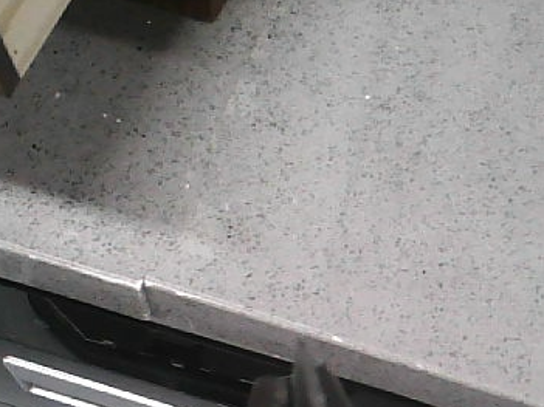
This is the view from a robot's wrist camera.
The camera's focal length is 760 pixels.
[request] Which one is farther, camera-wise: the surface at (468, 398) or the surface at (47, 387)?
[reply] surface at (47, 387)
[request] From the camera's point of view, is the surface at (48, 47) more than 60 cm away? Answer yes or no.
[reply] no
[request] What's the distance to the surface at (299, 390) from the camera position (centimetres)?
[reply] 10.5
